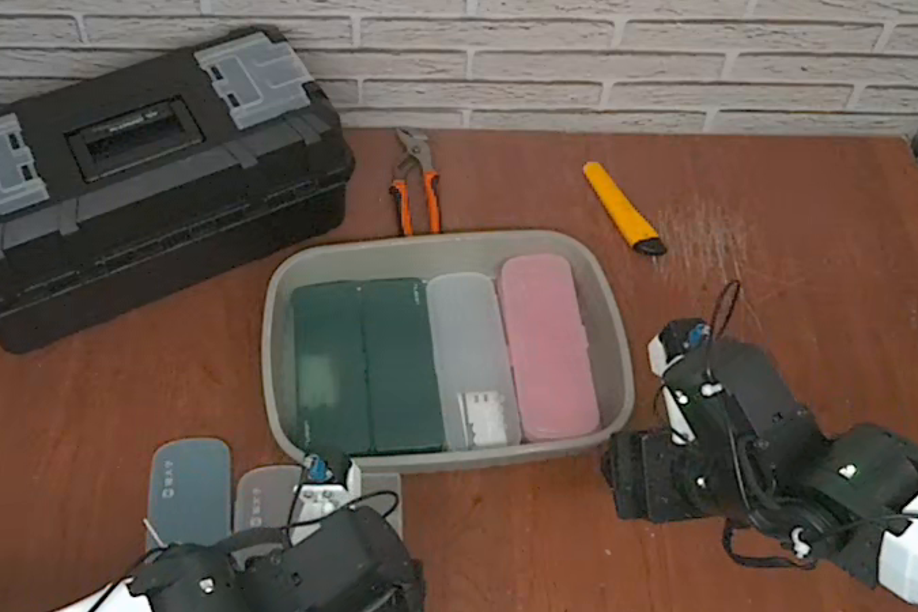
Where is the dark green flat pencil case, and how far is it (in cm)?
(401, 389), 97.9 cm
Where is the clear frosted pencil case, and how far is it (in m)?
(471, 385), 0.999 m
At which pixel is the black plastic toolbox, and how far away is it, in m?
(68, 216), 0.930 m
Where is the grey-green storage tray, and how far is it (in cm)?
(377, 348), 101.0 cm
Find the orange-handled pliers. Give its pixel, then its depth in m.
(415, 163), 1.199 m
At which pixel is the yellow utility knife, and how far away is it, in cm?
(633, 226), 114.2 cm
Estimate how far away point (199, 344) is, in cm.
104.3
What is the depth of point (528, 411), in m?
0.95
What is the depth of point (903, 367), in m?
1.04
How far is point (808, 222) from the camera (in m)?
1.15
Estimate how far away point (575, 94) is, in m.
1.22
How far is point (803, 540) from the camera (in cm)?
57.4
